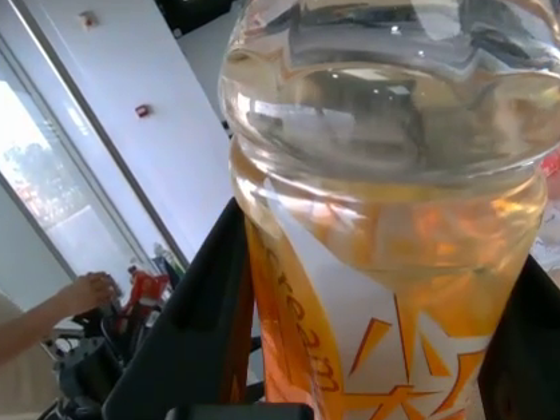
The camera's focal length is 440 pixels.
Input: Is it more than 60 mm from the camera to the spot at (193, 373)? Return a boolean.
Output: true
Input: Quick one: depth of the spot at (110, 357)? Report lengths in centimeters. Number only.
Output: 50.1
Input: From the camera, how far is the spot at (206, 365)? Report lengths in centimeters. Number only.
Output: 7.4
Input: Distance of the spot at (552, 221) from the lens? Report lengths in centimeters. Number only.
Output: 50.7
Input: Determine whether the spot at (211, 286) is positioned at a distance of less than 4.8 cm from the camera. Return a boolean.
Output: false
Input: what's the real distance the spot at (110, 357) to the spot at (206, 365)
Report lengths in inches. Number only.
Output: 19.0
